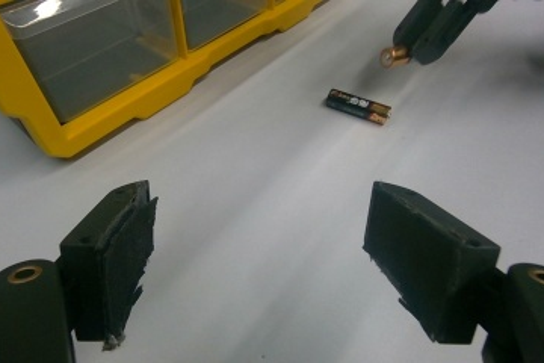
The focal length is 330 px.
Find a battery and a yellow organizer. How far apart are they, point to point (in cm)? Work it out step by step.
Battery: at (361, 108), depth ≈ 25.8 cm
Yellow organizer: at (79, 64), depth ≈ 21.4 cm
Difference across the image ≈ 20.4 cm
Depth difference = 25.8 − 21.4 = 4.4 cm
Total distance = √(difference across the image² + depth difference²) = √(20.4² + 4.4²) = 20.9 cm
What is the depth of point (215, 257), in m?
0.194
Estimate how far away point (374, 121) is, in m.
0.260
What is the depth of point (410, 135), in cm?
25.1
